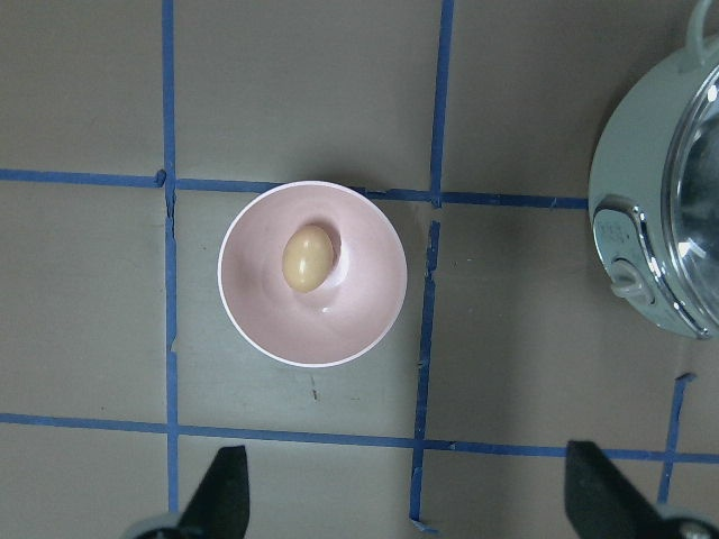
Depth to pixel x=460, y=90, please.
444 mm.
Depth to the egg at pixel x=307, y=258, please.
432 mm.
Depth to pixel x=499, y=299, please.
474 mm.
Depth to pixel x=452, y=359, please.
485 mm.
Depth to pixel x=92, y=157, please.
461 mm.
Depth to pixel x=118, y=54, please.
446 mm.
